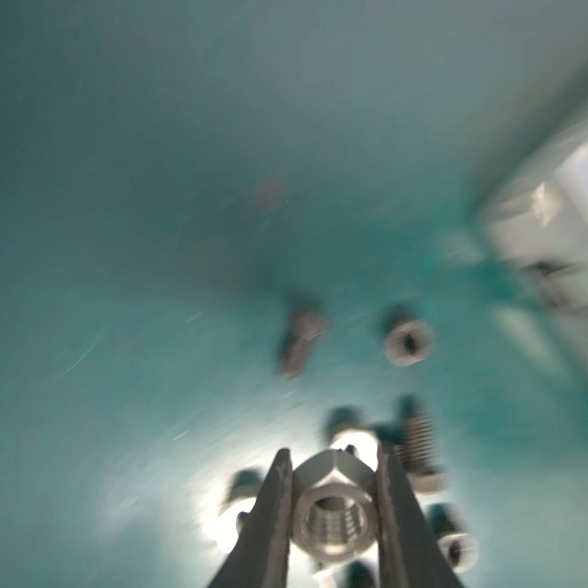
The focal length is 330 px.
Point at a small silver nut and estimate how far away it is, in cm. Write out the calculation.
Position in the image: (407, 346)
Endpoints: (409, 319), (409, 365)
Apparent span = 365 - 319 = 46 px
Actual span ~ 2.3 cm
Distance = focal length * actual span / apparent span = 330 * 2.3 / 46 = 16.5 cm
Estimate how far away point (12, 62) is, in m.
0.152
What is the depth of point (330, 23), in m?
0.176
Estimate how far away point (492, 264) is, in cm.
19.1
